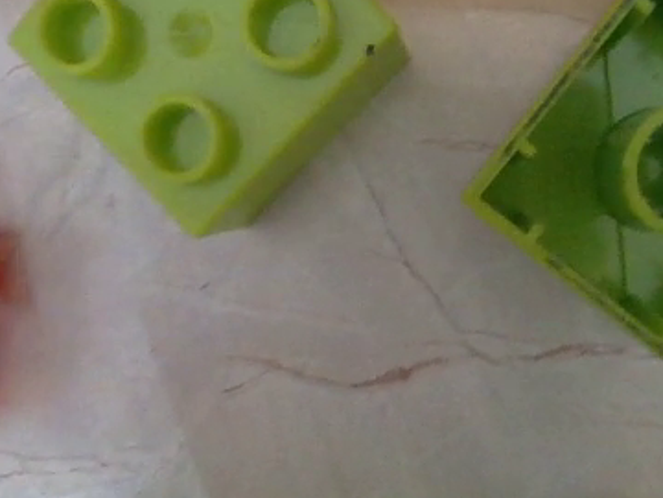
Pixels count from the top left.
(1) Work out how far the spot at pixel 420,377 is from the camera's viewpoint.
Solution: 9.6 centimetres.
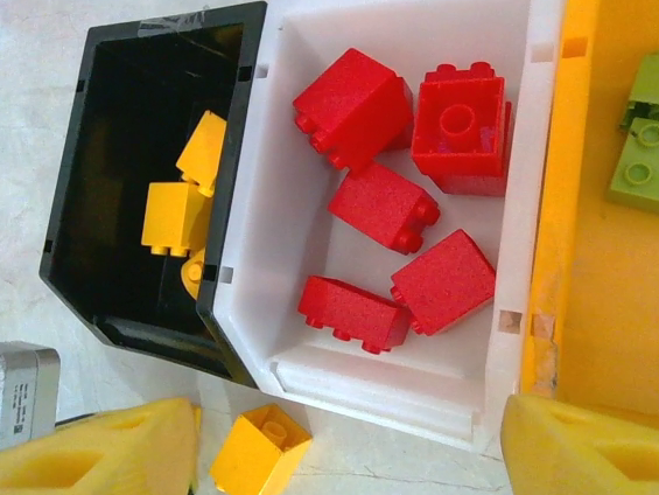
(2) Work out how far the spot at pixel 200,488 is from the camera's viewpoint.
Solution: 27.9 centimetres.
